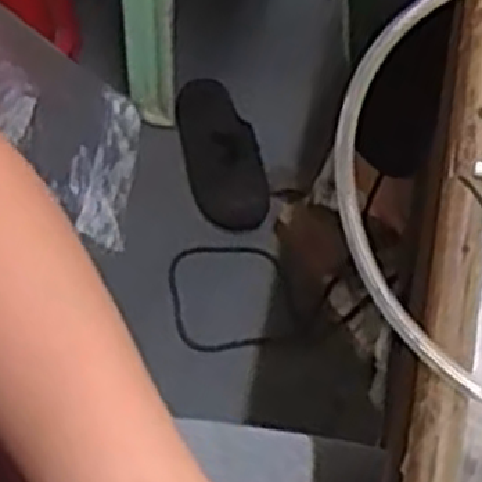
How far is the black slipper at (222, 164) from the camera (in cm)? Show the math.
Edges: (201, 78), (242, 232)
Real size parallel to the image plane ≈ 20.0 cm
Size in the image = √((242 − 201)² + (232 − 78)²) = 159 px
Focal length ≈ 1030 px
Distance = focal length × real size / size in the image = 1030 × 20.0 / 159 = 129.6 cm
